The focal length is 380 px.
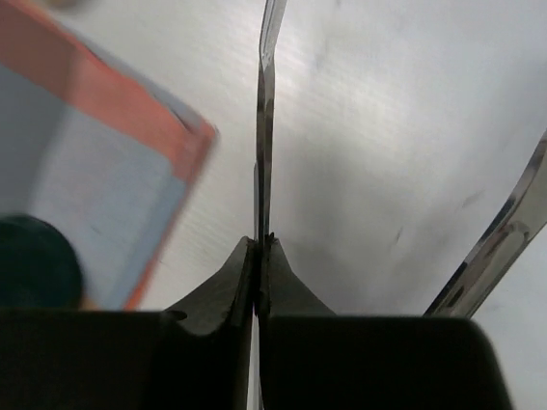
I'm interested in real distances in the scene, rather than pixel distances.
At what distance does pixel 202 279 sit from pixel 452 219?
146 millimetres

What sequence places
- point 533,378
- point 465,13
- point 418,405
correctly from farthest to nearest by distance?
point 533,378 > point 465,13 > point 418,405

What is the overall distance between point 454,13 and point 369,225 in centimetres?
11.6

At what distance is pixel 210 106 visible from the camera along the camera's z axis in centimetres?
21.2

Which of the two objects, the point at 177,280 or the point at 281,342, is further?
the point at 177,280

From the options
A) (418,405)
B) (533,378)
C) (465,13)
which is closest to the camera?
(418,405)

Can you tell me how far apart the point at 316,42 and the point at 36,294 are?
198mm

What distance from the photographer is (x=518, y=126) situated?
18.9cm

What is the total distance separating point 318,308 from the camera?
0.081 m

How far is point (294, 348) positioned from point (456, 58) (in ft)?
0.661

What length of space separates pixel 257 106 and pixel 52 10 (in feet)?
0.426

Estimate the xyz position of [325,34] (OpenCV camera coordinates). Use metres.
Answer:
(0.027, -0.090, 0.197)

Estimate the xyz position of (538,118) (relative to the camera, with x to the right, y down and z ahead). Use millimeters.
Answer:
(134, -44, 187)

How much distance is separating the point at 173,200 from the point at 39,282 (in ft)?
0.271

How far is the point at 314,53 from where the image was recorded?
0.654 feet

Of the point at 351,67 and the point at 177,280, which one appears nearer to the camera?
the point at 351,67

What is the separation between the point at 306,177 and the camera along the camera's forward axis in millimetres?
210

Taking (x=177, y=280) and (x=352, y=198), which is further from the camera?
(x=177, y=280)

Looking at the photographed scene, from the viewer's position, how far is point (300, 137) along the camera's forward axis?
207mm

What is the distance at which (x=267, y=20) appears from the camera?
0.658 feet

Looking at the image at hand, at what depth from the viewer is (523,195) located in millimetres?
194

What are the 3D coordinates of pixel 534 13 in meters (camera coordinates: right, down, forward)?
(0.128, -0.094, 0.181)

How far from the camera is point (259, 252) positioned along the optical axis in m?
0.125
